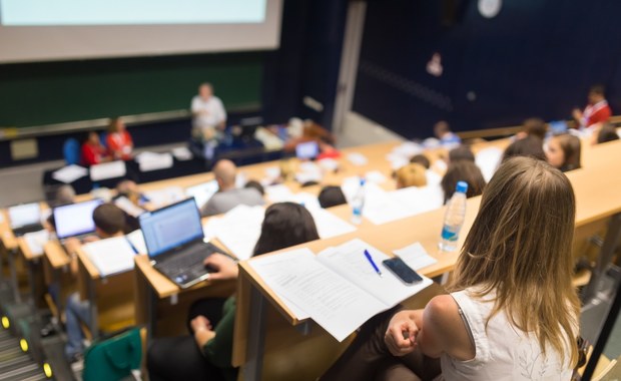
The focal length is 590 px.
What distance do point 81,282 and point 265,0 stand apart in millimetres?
5782

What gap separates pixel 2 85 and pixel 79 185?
144 cm

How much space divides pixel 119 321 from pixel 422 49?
5.89 metres

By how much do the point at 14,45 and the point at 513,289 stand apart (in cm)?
650

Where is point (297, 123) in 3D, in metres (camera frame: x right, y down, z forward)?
(-0.16, -0.88, 7.75)

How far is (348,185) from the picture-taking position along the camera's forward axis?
4.67 metres

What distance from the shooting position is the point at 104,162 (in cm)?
667

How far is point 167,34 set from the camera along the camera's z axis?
292 inches

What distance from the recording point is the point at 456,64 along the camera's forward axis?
7.61m

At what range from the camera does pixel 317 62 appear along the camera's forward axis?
886 centimetres

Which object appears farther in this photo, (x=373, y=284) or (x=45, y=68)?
(x=45, y=68)

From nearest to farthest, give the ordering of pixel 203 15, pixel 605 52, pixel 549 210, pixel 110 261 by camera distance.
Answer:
pixel 549 210 < pixel 110 261 < pixel 605 52 < pixel 203 15

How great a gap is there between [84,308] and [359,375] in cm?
225

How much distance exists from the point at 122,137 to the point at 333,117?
3417 millimetres

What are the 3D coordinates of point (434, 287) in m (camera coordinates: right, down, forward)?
(0.40, 0.31, 1.91)

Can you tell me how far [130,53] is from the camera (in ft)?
23.8

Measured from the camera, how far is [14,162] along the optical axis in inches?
274

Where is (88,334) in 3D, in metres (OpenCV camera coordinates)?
(-1.37, 0.88, 3.63)

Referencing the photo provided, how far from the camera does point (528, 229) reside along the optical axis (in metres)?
1.44

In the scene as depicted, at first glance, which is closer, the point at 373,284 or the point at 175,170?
the point at 373,284

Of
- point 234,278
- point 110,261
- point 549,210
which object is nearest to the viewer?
point 549,210

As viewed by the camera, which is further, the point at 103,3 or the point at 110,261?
the point at 103,3

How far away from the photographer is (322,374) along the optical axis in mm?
2229
